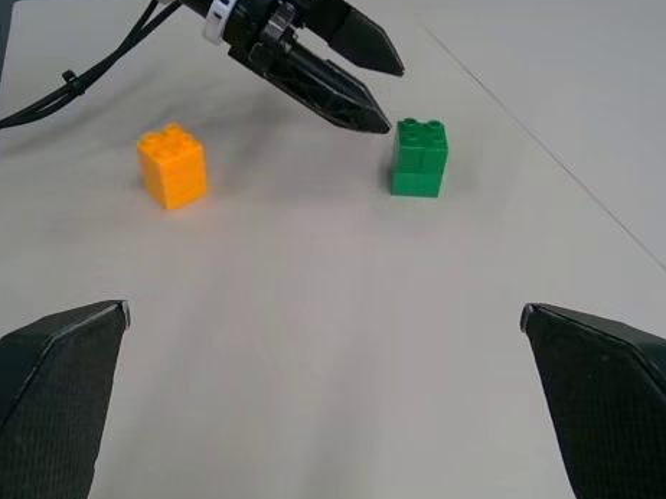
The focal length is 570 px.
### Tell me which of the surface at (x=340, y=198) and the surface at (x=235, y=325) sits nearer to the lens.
the surface at (x=235, y=325)

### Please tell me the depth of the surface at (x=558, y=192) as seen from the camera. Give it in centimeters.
39.3 cm

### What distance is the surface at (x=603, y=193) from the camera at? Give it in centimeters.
39.3 cm

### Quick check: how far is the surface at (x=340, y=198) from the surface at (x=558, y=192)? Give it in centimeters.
14.6 cm

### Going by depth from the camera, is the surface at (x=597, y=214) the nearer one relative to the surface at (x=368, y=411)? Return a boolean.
false

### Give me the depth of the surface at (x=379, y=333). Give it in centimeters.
29.5 cm

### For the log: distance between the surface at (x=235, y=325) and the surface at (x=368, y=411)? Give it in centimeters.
8.3 cm

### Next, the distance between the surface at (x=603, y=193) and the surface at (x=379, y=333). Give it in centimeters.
20.1 cm

